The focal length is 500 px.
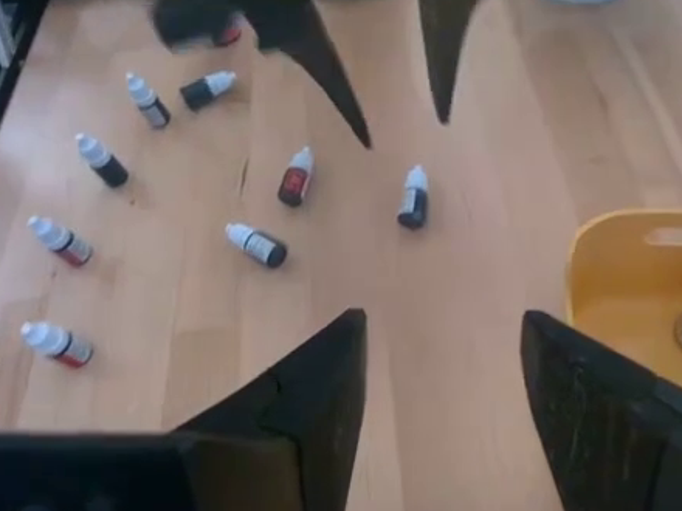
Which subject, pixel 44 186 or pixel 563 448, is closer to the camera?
pixel 563 448

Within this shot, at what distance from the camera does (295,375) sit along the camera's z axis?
2.96 inches

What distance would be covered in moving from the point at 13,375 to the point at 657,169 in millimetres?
464

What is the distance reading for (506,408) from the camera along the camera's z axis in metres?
0.28

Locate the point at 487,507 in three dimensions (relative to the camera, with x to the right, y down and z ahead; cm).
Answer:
(7.8, 13.4, 25.7)

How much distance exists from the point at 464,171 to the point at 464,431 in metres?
0.19

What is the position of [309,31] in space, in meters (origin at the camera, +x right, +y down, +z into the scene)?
(-0.013, -0.096, 0.218)

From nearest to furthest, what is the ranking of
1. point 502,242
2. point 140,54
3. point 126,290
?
point 502,242 → point 126,290 → point 140,54

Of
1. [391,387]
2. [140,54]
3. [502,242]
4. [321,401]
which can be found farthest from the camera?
[140,54]

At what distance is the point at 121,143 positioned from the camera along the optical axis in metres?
0.45

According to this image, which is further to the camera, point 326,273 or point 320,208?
point 320,208

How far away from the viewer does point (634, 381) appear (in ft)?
0.22

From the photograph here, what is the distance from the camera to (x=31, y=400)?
1.125 ft

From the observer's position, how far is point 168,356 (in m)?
0.34

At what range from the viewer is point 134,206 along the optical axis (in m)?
0.41

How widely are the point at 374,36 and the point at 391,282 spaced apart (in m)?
0.25

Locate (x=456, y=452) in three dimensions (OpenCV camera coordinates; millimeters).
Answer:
(65, 110, 273)

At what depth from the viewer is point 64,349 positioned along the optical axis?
330mm

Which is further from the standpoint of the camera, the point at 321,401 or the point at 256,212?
the point at 256,212

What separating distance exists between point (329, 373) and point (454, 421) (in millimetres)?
231

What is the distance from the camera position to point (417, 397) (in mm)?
293

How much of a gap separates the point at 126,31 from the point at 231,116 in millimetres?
186

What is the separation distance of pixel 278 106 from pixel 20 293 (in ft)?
0.79
